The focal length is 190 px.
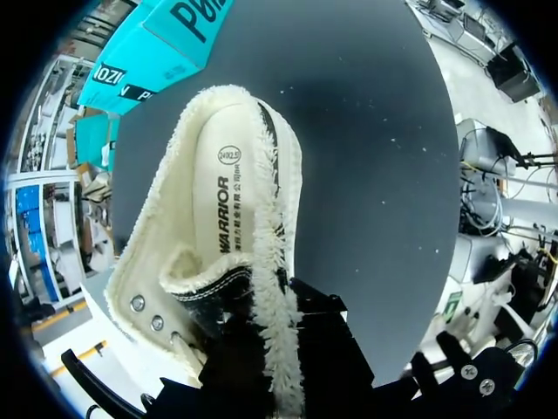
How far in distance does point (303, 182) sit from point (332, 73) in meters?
0.15

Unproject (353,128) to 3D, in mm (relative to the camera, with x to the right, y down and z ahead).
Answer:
(77, -96, 181)

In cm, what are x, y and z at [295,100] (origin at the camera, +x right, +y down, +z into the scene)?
(1.3, -13.6, 19.1)

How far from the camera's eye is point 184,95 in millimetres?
225

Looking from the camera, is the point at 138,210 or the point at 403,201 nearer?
the point at 403,201

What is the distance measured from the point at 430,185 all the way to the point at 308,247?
0.547 ft

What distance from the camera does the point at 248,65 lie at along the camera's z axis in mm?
197

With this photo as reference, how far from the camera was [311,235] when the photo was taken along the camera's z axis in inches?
8.04

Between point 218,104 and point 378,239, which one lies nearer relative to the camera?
point 218,104

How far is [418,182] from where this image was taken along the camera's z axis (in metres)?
0.17

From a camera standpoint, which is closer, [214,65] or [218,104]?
[218,104]

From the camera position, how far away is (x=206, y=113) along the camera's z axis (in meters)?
0.11

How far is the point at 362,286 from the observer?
196 mm

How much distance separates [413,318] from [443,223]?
137 millimetres

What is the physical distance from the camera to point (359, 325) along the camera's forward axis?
20.2 centimetres

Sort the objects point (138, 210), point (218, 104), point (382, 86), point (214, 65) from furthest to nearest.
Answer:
point (138, 210)
point (214, 65)
point (382, 86)
point (218, 104)

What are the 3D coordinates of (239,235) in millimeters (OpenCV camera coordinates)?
(-29, 14, 118)

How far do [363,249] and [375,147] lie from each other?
11.4 centimetres

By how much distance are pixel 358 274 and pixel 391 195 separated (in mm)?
98

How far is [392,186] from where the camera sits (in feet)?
0.58

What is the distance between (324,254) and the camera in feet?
0.67

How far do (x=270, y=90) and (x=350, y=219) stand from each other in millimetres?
186

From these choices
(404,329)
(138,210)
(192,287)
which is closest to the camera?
(192,287)
